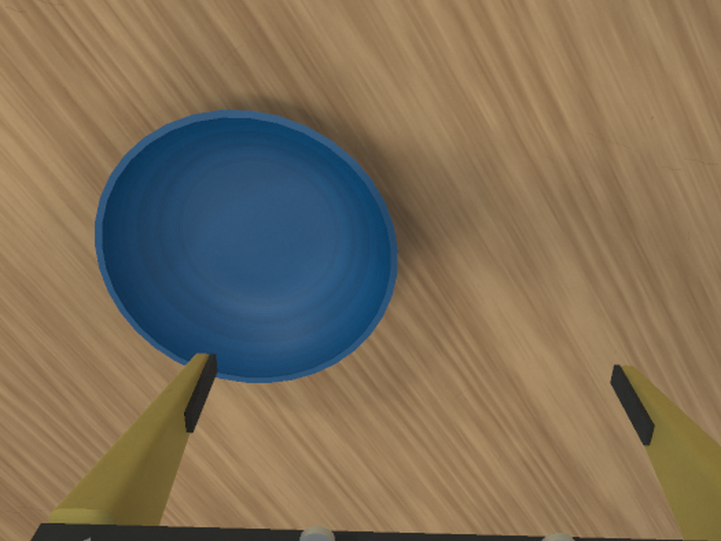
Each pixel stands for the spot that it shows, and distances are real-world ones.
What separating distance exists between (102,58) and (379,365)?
193 millimetres

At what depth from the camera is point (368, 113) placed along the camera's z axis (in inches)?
10.56

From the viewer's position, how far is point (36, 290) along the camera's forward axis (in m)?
0.315

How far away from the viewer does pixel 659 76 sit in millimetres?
256

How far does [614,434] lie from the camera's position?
1.125ft

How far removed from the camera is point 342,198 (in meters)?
0.277

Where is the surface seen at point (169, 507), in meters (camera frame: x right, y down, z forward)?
(-0.110, 0.137, 0.378)

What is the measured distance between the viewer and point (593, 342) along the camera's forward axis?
12.47 inches

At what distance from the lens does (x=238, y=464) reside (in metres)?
0.362

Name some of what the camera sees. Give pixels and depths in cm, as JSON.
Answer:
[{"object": "bowl", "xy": [246, 245], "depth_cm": 29.5}]

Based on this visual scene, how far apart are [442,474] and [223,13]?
0.868 feet

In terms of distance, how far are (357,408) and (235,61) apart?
0.187 m

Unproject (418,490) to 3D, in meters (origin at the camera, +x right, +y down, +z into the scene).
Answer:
(0.033, 0.125, 0.366)

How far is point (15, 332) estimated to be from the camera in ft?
1.071
